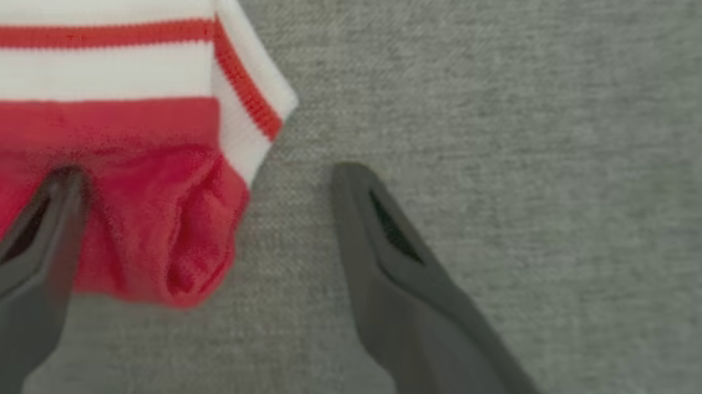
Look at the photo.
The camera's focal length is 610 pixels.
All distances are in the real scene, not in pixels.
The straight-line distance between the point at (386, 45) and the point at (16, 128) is 6 cm.
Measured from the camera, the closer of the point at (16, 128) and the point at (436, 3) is the point at (16, 128).
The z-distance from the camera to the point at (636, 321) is 11 cm.
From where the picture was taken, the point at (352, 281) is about 10 cm away.
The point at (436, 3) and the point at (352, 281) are 5 cm apart.
